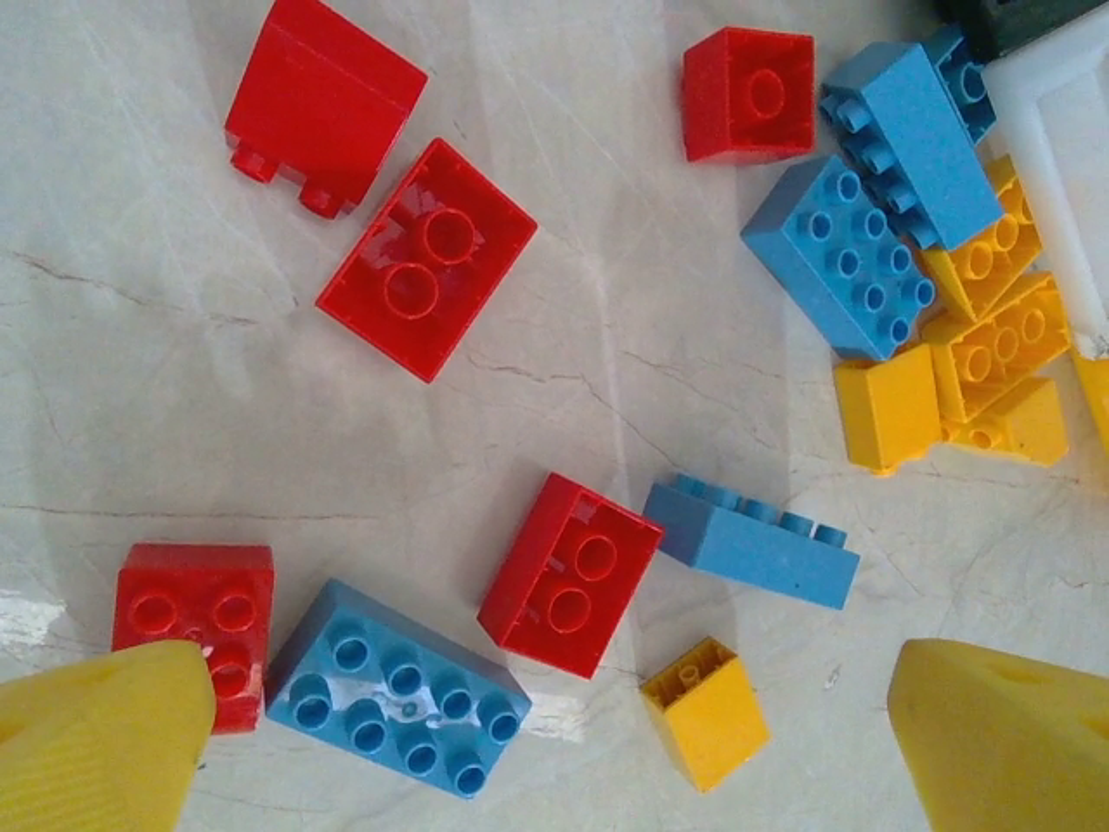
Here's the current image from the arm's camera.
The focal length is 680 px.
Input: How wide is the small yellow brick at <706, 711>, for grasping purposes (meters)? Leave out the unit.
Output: 0.034
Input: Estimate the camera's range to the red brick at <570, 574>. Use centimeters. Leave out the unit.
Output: 18.9
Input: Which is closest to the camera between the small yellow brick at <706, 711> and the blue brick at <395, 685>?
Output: blue brick
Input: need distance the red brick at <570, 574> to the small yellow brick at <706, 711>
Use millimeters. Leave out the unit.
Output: 75
